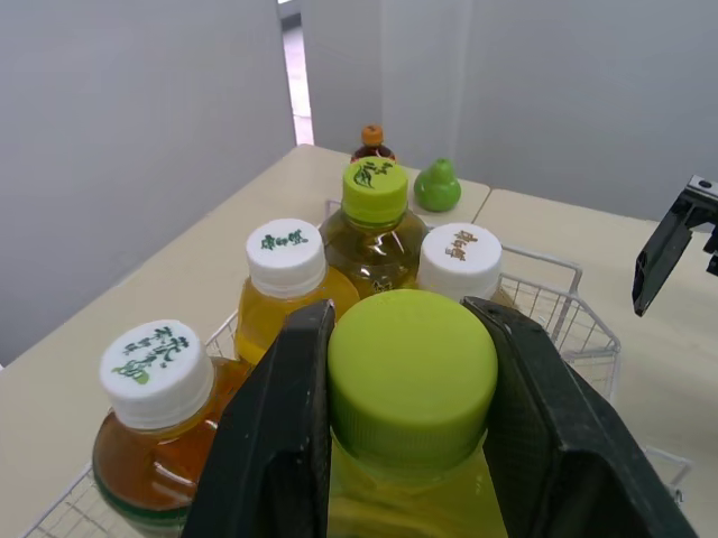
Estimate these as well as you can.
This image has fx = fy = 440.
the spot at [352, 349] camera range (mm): 79
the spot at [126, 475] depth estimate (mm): 140
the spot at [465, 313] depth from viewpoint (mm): 83
